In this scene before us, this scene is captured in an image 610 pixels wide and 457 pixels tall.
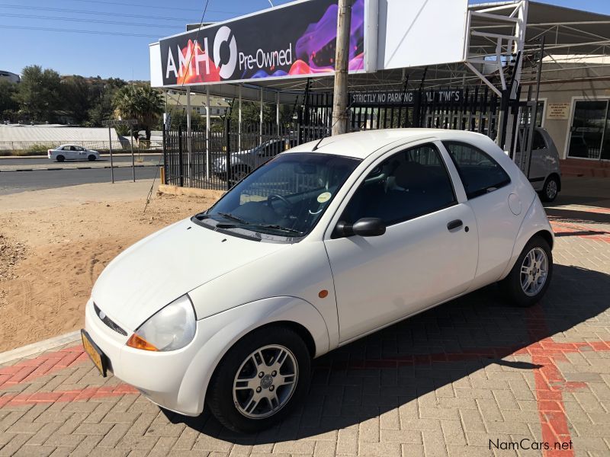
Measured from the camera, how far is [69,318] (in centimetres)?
549

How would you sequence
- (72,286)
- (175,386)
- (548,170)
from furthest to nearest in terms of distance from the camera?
(548,170), (72,286), (175,386)

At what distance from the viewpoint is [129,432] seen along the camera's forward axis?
3059mm

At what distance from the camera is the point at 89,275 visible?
263 inches

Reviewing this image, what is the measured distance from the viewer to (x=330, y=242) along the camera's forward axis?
3.11 meters

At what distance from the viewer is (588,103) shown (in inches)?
653

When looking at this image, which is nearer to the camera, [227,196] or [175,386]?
[175,386]

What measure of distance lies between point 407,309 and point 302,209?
1.10 m

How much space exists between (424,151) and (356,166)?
75 centimetres

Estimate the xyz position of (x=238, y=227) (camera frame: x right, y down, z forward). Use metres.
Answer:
(-0.49, -0.01, 3.49)

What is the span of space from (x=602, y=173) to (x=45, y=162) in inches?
1450

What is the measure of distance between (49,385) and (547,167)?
35.2 ft

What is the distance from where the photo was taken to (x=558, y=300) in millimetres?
4863

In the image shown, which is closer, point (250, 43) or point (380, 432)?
point (380, 432)

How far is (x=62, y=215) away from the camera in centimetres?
1103

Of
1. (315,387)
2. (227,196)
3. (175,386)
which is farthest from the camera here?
(227,196)

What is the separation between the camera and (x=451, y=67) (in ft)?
46.7

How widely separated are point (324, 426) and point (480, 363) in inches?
55.3

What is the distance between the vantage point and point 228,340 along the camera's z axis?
265 cm

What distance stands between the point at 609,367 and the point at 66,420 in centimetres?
395

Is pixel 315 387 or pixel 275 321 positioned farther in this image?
pixel 315 387

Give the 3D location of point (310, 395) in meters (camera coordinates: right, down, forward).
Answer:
(0.04, 1.19, 3.36)

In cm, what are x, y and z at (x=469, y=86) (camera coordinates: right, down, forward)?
(521, -451, 1498)
